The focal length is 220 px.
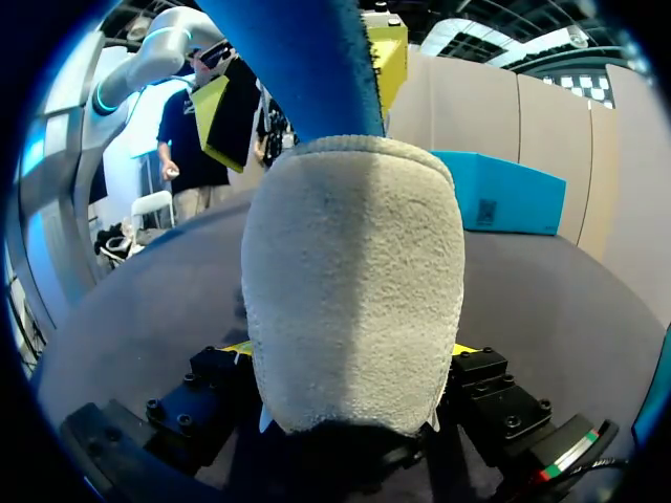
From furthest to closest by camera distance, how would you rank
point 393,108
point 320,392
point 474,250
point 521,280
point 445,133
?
point 445,133 > point 393,108 > point 474,250 > point 521,280 > point 320,392

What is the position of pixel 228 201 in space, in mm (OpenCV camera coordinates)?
(-395, -181, 619)

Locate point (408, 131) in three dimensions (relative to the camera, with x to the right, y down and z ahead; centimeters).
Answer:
(45.6, -99.3, 149.2)

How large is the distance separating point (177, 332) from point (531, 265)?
0.426m

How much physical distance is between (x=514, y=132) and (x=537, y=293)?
6.454 feet

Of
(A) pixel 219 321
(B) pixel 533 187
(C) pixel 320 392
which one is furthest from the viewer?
(B) pixel 533 187

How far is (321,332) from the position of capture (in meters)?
0.052

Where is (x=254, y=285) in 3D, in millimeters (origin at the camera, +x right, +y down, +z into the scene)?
(-27, 8, 58)

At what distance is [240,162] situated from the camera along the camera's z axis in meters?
0.071

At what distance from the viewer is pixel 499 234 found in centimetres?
35.3

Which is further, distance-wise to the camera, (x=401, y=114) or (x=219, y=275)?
(x=401, y=114)

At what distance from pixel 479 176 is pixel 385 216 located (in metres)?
0.362

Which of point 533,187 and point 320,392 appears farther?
point 533,187

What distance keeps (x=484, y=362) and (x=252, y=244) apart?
0.091 metres

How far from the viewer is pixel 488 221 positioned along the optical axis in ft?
1.151

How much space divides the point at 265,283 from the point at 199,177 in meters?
1.110

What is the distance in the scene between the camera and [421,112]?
142.5 cm

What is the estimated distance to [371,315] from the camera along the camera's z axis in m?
0.053

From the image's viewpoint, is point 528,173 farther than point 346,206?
Yes

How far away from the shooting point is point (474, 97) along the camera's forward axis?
1264mm

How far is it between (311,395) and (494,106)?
7.075 ft

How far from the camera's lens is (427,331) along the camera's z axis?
57 millimetres

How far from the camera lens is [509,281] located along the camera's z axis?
0.210m
